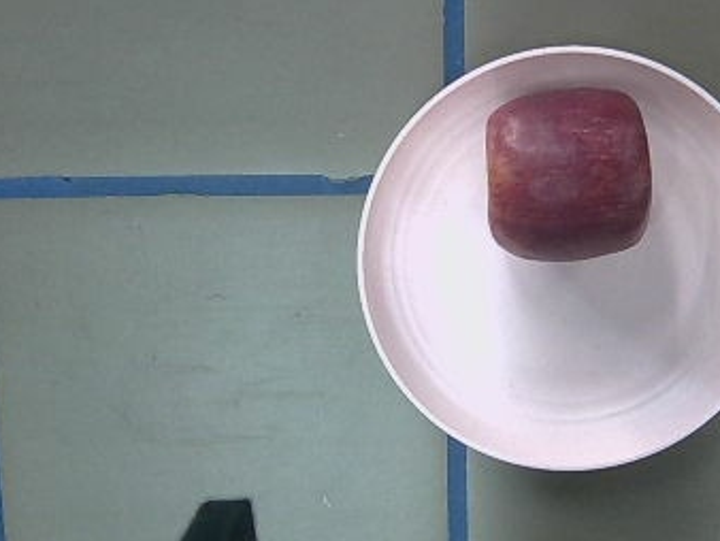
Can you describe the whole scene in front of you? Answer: I see a pale, round dish with a red apple in it, resting on a grey-green surface. Strips of blue tape cross the surface and divide it into sections. A dark shape pokes in at the bottom edge of the view.
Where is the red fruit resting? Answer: In the pale round dish.
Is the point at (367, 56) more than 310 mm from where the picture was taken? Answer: yes
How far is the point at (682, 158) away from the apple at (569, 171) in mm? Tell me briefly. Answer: Somewhere around 93 mm.
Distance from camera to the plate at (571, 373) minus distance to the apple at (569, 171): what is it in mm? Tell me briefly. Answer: It's 88 mm farther away.
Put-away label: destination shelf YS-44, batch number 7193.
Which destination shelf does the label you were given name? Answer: The label names shelf YS-44 as the destination.
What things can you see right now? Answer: I can see a red apple, a pale round dish, strips of blue tape and a dark shape at the bottom edge.
